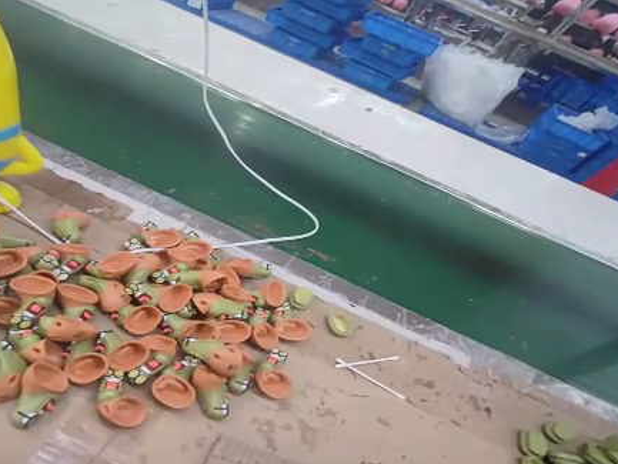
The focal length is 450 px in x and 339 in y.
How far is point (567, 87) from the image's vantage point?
5678 millimetres

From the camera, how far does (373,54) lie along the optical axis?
132.12 inches

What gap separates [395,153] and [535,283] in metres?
0.39

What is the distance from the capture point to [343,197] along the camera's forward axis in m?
0.69

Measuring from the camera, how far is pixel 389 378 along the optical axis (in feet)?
1.39

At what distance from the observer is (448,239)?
0.71m

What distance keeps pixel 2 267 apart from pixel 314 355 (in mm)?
290

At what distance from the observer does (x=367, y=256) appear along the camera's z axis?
1.937 ft

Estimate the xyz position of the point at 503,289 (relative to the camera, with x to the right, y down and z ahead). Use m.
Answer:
(0.265, 0.109, 0.665)

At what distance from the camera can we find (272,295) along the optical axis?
1.390 ft

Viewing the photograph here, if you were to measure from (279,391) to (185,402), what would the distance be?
8.3 cm

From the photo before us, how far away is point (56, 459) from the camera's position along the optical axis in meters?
0.25

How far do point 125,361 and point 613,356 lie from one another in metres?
0.64

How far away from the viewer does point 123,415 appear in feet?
0.91

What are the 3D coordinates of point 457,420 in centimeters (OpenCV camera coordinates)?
(13.6, 23.2, 41.5)

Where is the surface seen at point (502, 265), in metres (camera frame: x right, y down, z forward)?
(0.281, 0.071, 0.715)
